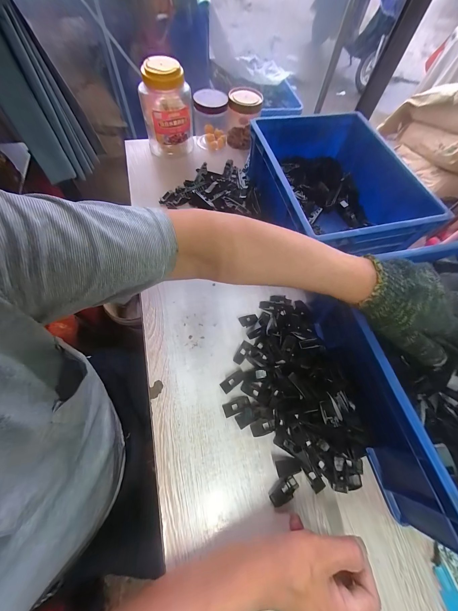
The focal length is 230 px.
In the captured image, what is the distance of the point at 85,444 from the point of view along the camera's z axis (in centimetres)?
30.2

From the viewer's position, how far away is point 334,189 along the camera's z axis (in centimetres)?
51.4

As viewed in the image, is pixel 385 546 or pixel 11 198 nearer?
pixel 11 198

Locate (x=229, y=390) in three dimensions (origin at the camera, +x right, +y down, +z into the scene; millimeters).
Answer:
(1, 134, 360)

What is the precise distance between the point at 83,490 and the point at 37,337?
0.212m

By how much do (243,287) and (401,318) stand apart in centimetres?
25.5

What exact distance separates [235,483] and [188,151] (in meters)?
0.708

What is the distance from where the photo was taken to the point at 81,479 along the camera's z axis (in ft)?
0.942

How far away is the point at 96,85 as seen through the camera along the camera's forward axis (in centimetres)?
69.1

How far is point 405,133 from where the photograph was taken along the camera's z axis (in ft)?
5.795

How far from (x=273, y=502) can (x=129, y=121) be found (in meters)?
1.170

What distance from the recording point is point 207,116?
0.556 meters

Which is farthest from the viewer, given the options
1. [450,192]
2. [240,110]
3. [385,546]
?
[450,192]

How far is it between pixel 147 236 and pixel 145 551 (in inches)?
21.57

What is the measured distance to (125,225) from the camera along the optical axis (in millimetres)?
208

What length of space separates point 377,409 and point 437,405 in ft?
0.226

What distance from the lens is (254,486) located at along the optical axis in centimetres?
30.8

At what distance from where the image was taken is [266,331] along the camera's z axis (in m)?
0.393

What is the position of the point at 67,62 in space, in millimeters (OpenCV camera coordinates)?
(-470, -706, 663)

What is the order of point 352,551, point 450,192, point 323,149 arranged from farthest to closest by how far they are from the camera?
point 450,192
point 323,149
point 352,551

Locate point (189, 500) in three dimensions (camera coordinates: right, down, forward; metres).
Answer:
(-0.051, 0.254, 0.296)

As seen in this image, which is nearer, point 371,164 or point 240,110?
point 371,164
